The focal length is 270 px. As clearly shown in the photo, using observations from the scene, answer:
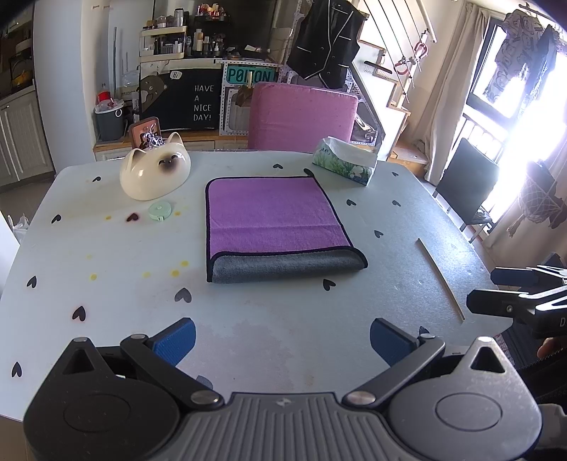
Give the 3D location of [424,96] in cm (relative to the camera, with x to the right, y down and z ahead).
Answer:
(157.9, -178.5, 221.1)

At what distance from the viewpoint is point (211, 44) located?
1307mm

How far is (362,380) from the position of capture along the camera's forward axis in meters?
0.365

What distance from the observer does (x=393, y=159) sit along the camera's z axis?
2308 millimetres

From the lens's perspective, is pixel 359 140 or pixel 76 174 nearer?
pixel 76 174

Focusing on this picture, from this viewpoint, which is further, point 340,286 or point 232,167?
point 232,167

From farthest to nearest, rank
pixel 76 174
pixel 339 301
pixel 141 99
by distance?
pixel 141 99 > pixel 76 174 > pixel 339 301

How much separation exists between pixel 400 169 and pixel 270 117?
3.373 ft

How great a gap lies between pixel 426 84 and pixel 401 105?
77.8 cm

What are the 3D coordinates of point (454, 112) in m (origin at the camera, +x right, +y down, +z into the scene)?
(1.789, -1.507, 2.002)

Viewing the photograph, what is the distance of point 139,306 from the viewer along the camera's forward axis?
0.377 metres

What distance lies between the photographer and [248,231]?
1.705 ft

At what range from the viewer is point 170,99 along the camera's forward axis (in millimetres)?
1537

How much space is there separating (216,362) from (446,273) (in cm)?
54.5

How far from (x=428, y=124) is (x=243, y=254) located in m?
2.955

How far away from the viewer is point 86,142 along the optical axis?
4.798 ft

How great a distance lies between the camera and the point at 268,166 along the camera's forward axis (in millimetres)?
698
